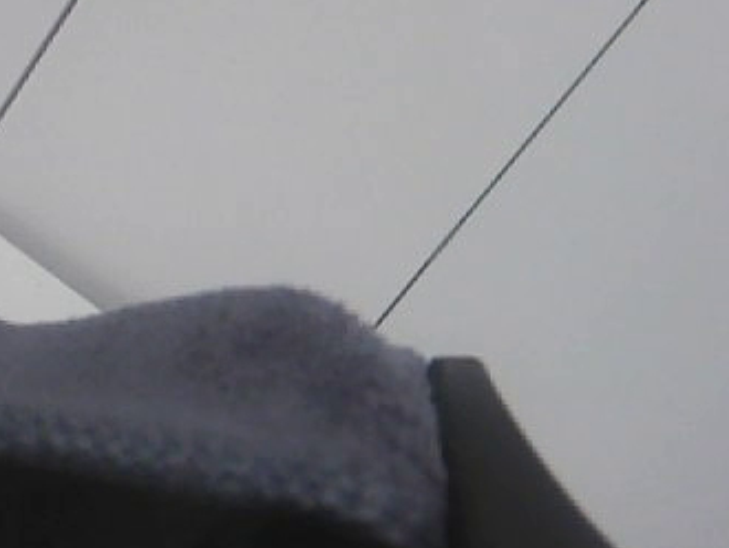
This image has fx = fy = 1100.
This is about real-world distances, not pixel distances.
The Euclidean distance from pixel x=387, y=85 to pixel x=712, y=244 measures 0.275 metres.
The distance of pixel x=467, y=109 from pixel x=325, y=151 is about 0.118 metres.
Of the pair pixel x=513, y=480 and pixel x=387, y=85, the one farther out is pixel x=387, y=85.
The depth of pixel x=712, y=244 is 0.833 metres.
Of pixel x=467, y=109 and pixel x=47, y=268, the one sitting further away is pixel x=47, y=268.
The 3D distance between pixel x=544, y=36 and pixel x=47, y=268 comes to 0.461 metres.
